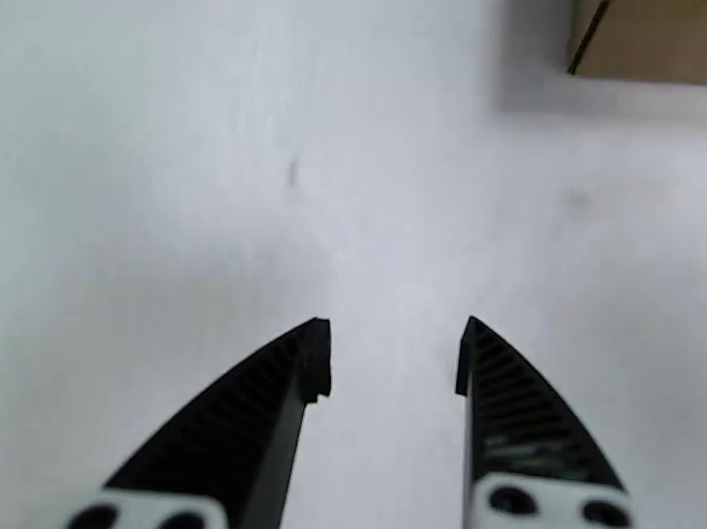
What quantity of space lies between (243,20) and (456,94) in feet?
0.37

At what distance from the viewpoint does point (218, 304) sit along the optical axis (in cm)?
22.9

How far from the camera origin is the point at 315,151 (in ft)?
0.79

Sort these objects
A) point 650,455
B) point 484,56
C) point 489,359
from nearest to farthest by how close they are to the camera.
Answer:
1. point 489,359
2. point 650,455
3. point 484,56

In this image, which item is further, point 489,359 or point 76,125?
point 76,125

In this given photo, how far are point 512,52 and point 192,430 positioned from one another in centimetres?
22.5

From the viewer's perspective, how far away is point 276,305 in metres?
0.23

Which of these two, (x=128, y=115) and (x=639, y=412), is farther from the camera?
(x=128, y=115)

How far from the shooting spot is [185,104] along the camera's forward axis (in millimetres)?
254

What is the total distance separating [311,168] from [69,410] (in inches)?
5.82

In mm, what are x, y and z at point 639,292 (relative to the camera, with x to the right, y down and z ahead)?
(114, 11, 209)

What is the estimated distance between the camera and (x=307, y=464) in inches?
8.20

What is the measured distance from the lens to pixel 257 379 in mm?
109

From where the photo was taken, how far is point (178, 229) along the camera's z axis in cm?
24.0

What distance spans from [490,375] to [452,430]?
0.11 meters

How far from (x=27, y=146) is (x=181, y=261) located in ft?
0.34

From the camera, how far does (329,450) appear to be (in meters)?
0.21

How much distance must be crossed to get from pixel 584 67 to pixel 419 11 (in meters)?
0.09

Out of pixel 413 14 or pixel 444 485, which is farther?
pixel 413 14

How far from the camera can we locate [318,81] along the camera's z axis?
9.90 inches

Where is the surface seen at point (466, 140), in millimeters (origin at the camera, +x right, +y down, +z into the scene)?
(51, -56, 239)

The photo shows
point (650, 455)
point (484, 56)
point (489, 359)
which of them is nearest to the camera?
point (489, 359)

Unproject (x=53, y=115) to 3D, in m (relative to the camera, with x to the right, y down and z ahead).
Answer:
(-0.148, -0.074, 0.262)
